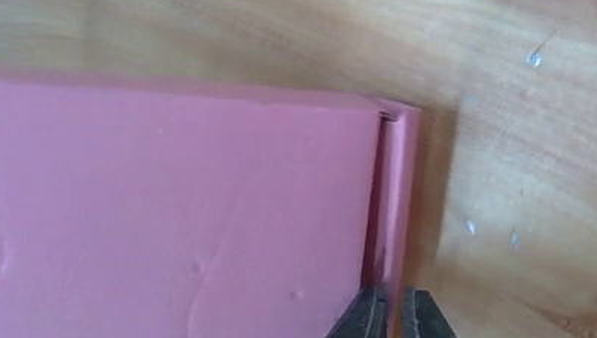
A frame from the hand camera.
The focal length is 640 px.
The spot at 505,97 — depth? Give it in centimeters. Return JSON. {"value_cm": 13.7}
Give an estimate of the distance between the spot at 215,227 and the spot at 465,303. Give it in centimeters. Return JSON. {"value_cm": 6.1}
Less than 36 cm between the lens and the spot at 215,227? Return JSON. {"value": true}
